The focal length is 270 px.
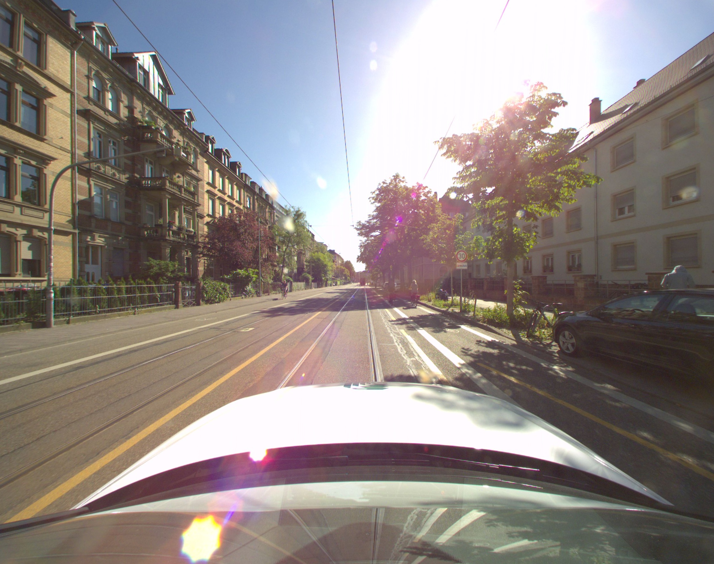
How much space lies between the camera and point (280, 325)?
9678 mm

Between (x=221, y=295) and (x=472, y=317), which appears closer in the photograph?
(x=472, y=317)

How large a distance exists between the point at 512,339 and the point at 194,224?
2565 cm

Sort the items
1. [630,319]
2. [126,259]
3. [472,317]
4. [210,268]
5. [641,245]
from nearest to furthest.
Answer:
1. [630,319]
2. [472,317]
3. [641,245]
4. [126,259]
5. [210,268]

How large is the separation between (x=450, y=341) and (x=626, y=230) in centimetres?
1604

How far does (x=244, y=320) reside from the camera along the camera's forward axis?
36.1 ft

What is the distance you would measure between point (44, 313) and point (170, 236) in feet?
37.6

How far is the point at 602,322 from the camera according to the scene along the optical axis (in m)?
4.77

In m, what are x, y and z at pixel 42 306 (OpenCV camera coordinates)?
(-11.45, 0.93, 9.56)

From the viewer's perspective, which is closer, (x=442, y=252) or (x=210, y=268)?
(x=442, y=252)

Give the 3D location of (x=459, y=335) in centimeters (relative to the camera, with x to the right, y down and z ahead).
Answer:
(280, 158, 771)

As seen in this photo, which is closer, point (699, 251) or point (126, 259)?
point (699, 251)

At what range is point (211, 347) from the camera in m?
6.28

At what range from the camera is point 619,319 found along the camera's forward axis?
4.46 metres

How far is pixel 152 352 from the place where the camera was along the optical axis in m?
5.94

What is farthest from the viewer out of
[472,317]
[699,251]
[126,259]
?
[126,259]

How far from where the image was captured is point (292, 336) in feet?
24.6

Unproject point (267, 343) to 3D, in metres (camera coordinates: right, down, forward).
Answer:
(-2.39, 1.58, 6.76)

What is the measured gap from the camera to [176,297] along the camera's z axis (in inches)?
738

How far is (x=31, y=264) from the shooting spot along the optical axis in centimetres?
1528

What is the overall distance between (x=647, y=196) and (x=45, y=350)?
2485 centimetres

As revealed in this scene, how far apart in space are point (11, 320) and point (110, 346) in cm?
548

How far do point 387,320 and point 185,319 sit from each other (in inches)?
357
